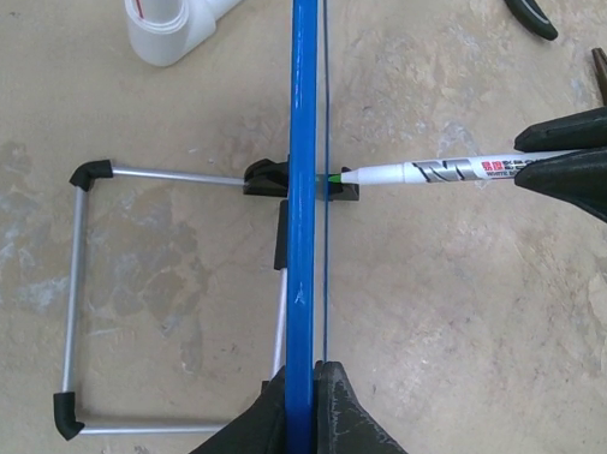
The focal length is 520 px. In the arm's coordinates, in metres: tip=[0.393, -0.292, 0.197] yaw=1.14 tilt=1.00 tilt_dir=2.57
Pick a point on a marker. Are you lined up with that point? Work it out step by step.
Marker: at (497, 167)
Going straight down, the gripper lands at: (262, 366)
Gap right in the picture ≈ 0.080 m
Gap up in the picture ≈ 0.081 m
Picture right, in the arm's axes = (cos(yaw), sin(yaw)) = (cos(1.14), sin(1.14)) = (0.418, 0.909)
Picture up, in the arm's axes = (-sin(yaw), cos(yaw)) = (-0.909, 0.418)
Move = gap right × picture right + gap up × picture up = 0.080 × (0.418, 0.909) + 0.081 × (-0.909, 0.418) = (-0.040, 0.107) m
Target = tip + move = (0.393, -0.292) + (-0.040, 0.107) = (0.353, -0.185) m
Distance to move = √((-0.040)² + 0.107²) = 0.114 m
Lined up (within 0.02 m)? 0.114 ≥ 0.02, so no
